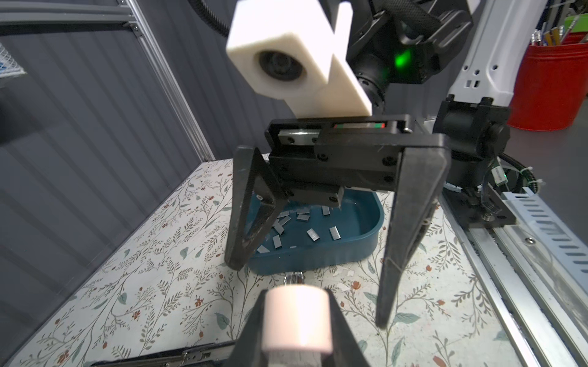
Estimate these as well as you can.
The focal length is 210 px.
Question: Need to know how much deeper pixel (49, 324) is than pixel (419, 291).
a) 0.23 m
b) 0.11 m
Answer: b

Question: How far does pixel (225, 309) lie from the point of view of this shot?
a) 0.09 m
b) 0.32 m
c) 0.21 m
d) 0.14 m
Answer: b

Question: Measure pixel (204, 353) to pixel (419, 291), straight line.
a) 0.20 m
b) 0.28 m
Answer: b

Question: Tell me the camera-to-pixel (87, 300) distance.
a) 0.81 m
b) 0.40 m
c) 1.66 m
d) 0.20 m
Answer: b

